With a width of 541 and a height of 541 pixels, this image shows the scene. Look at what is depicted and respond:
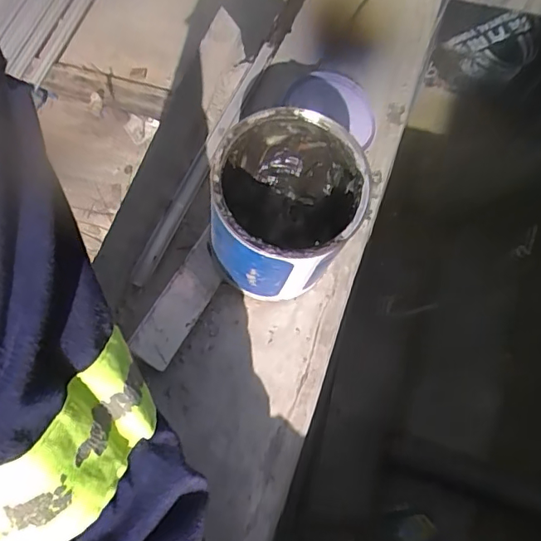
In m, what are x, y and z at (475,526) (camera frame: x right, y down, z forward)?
(0.487, 0.607, 1.233)

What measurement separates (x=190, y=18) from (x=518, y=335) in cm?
146.9

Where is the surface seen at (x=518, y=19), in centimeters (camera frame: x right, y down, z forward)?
(55.8, -56.5, 117.1)

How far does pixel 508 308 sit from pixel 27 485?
60.14 inches

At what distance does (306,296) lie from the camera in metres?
0.43

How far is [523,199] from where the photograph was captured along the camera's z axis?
1.51 metres

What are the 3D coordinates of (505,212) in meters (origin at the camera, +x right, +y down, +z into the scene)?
(0.683, -0.170, 1.509)

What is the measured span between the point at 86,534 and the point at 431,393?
134.0 cm

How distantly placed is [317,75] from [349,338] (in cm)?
103.4

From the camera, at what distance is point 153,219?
1.485 ft

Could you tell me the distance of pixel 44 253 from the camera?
190 millimetres

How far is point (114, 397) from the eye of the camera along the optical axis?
0.744 ft

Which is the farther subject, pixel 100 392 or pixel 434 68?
pixel 434 68

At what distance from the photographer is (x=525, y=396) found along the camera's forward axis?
1.45m

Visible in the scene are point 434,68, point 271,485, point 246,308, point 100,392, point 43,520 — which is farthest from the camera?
point 434,68

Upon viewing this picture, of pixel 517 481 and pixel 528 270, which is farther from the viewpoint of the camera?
pixel 528 270

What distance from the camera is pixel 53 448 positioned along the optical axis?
0.642 ft

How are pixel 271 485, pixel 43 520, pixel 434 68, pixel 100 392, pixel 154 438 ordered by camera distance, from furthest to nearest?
1. pixel 434 68
2. pixel 271 485
3. pixel 154 438
4. pixel 100 392
5. pixel 43 520

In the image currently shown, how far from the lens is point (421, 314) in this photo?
4.699ft

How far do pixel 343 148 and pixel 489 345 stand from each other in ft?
4.29

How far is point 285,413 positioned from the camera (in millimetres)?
394

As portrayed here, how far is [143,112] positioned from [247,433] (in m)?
1.71
